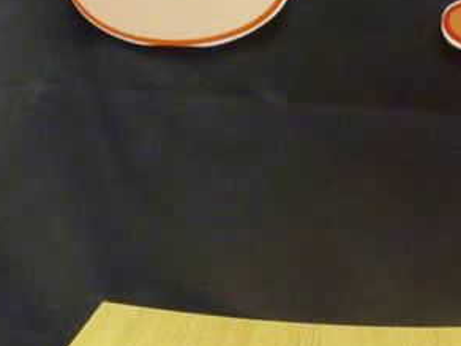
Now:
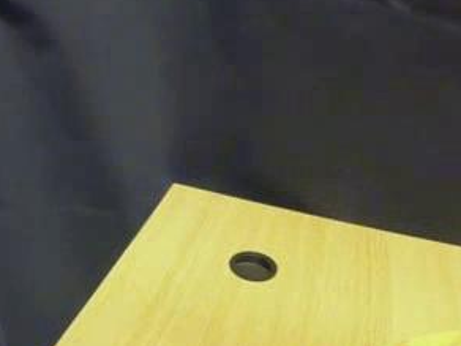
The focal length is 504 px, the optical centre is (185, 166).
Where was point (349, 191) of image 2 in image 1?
[271, 292]
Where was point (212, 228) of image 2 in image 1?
[135, 343]
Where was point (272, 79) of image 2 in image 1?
[166, 192]
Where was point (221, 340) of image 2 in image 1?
out of view
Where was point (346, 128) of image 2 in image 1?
[250, 231]
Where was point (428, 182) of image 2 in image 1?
[350, 272]
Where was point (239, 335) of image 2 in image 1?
out of view
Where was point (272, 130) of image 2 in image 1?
[179, 241]
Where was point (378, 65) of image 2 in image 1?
[266, 164]
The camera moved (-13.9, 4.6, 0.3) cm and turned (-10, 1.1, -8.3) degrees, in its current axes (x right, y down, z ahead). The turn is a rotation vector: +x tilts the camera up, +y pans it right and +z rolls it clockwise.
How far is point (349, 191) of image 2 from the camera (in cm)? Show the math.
Same point in image 1: (271, 292)
Lens distortion: too large to triangulate
Depth by eye ~ 64.2 cm
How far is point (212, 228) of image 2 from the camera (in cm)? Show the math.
Same point in image 1: (135, 343)
Lens distortion: too large to triangulate
Depth by eye ~ 63.4 cm
